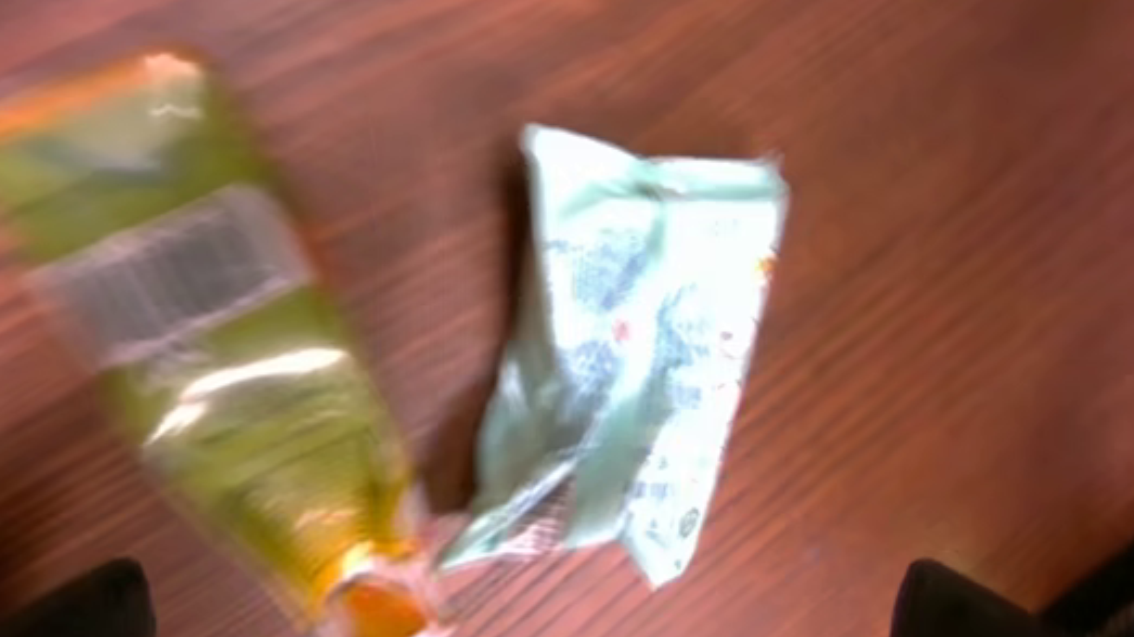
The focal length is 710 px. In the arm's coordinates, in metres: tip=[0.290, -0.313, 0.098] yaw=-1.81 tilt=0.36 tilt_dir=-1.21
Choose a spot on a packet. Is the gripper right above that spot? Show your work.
Packet: pixel (653, 228)
Spot straight below the gripper: (390, 378)
Offset right in the picture: about 0.059 m
Offset up in the picture: about 0.043 m
Picture right, in the arm's axes = (cos(yaw), sin(yaw)) = (cos(-1.81), sin(-1.81)) = (-0.237, -0.972)
Picture up, in the arm's axes = (-sin(yaw), cos(yaw)) = (0.972, -0.237)
Move = offset right * picture right + offset up * picture up = 0.059 * (-0.237, -0.972) + 0.043 * (0.972, -0.237) = (0.028, -0.068) m
Target = tip + move = (0.290, -0.313) + (0.028, -0.068) = (0.318, -0.381) m
Length of the move = sqrt(0.028^2 + (-0.068)^2) = 0.074 m
Lined up (within 0.02 m)? 0.074 >= 0.02, so no
